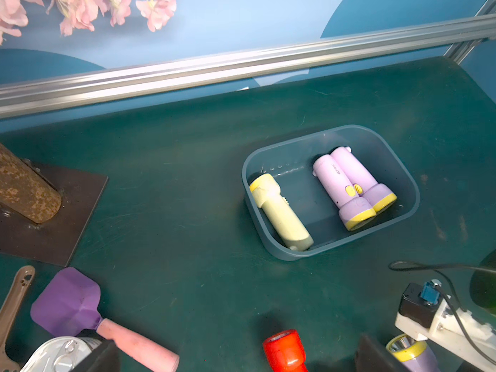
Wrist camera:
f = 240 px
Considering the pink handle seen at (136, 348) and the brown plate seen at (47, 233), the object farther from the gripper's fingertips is the brown plate.
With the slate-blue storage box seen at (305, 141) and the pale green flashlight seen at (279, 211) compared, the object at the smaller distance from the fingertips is the pale green flashlight.
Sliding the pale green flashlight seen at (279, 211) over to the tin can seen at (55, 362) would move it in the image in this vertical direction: down.
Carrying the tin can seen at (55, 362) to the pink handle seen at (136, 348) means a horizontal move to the right in the frame.
